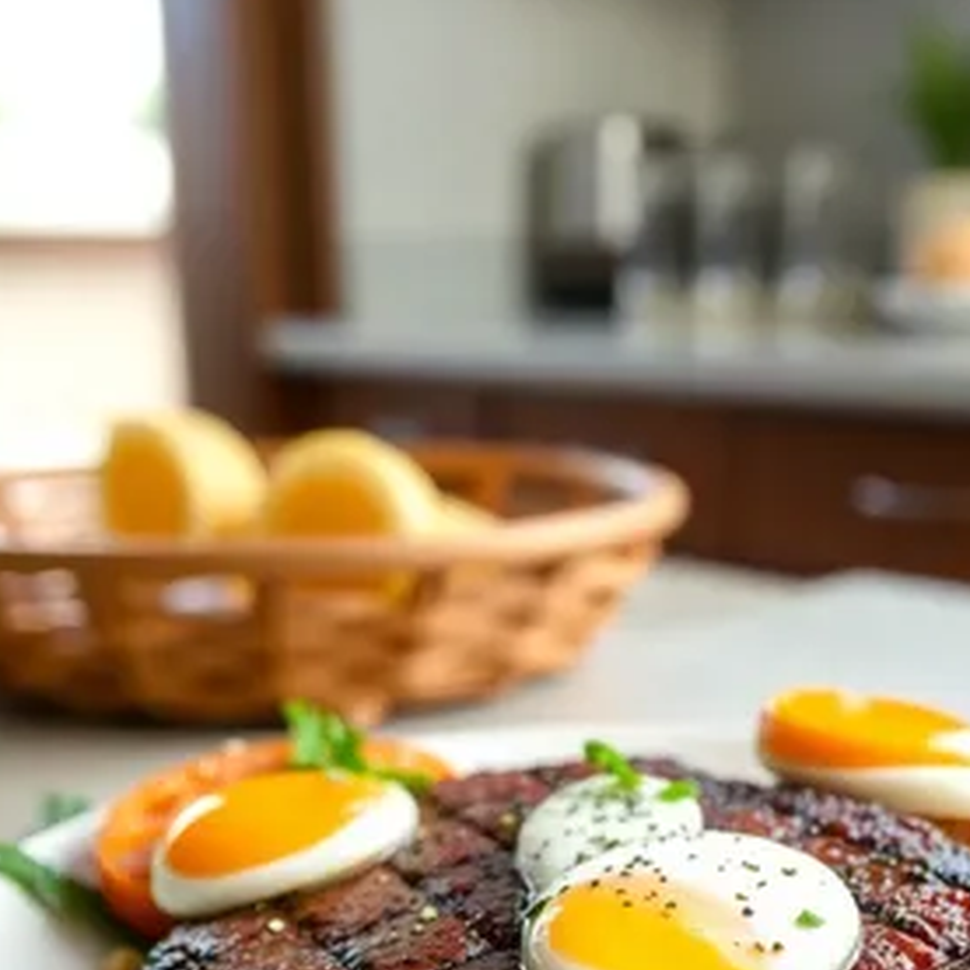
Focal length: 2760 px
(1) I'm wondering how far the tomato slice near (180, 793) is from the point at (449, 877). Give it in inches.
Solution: 3.6 inches
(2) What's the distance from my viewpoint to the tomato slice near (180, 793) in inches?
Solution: 23.4 inches
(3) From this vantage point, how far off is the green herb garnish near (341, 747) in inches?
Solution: 22.6 inches
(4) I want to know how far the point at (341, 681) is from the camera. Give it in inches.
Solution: 28.6 inches
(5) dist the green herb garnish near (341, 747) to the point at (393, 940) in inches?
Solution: 3.3 inches
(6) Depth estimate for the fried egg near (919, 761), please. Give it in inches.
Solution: 22.0 inches
